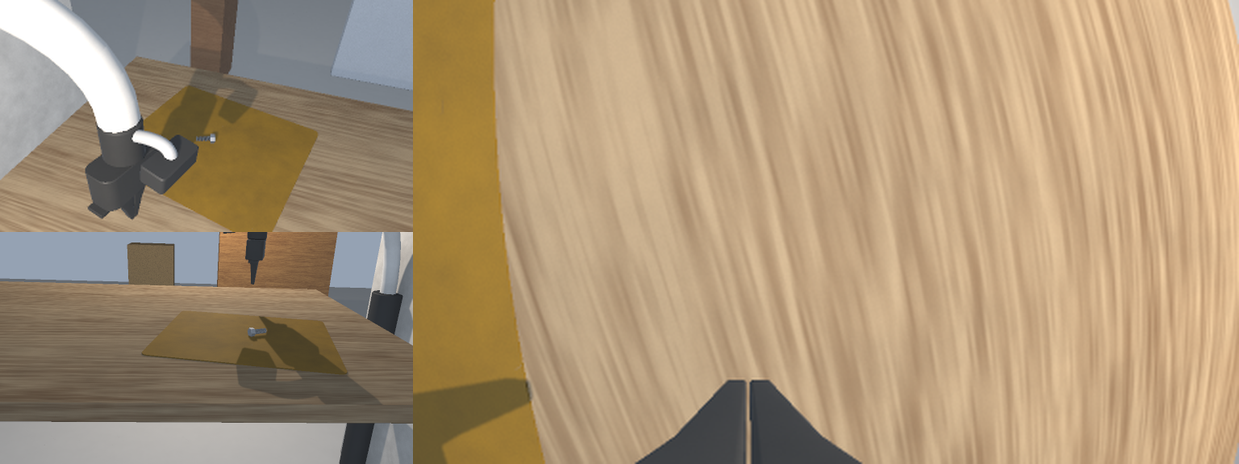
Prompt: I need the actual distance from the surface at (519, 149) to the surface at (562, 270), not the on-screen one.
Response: 0.049 m

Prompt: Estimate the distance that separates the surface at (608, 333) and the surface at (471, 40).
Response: 0.126 m

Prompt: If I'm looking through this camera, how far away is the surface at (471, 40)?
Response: 0.155 m

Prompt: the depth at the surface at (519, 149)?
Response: 0.167 m

